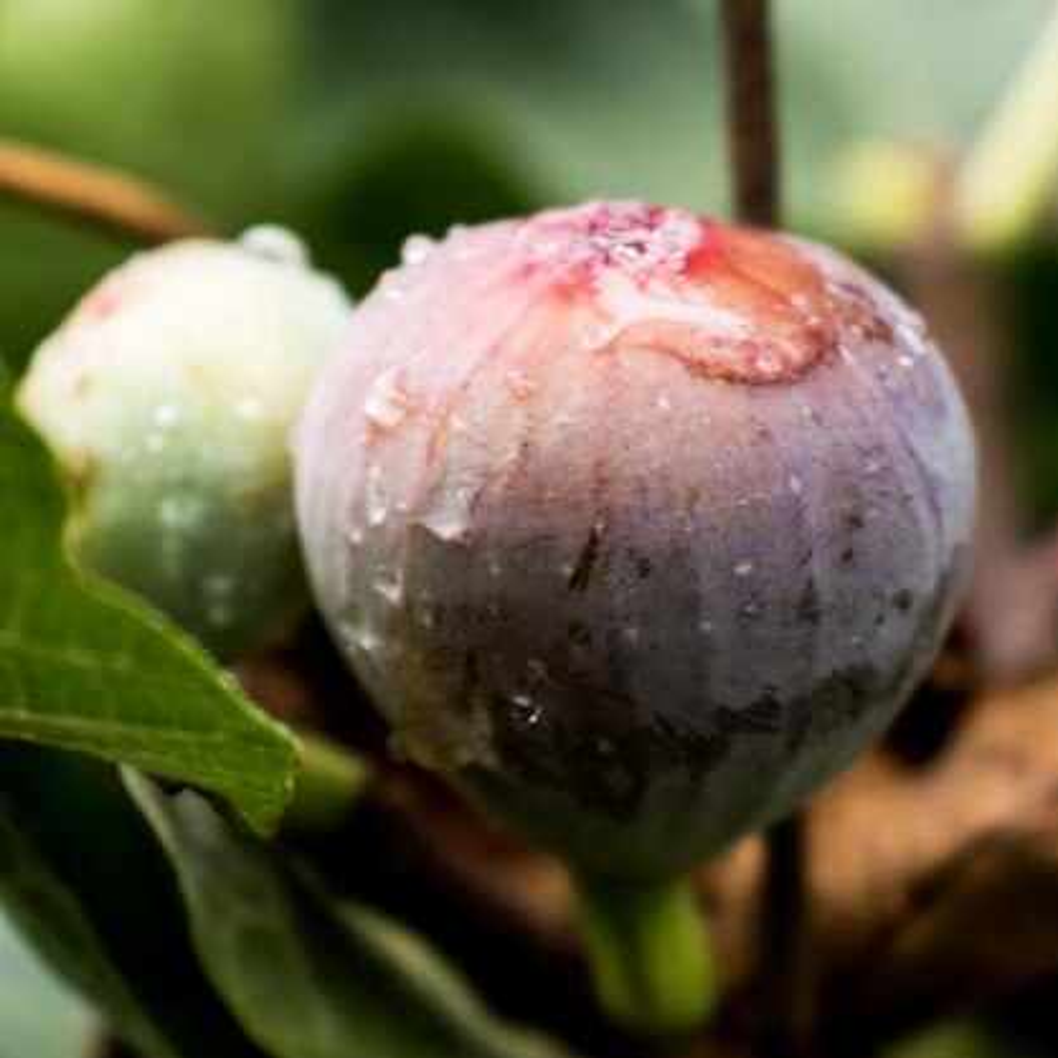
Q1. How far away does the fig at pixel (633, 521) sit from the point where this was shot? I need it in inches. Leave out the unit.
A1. 9.4

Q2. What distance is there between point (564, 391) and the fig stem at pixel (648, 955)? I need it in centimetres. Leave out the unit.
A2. 5.6

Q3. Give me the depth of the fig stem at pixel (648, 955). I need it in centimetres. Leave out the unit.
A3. 27.8

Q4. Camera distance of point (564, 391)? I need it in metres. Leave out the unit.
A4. 0.239

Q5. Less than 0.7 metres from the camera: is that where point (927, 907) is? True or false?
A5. True

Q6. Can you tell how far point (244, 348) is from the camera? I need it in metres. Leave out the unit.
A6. 0.263

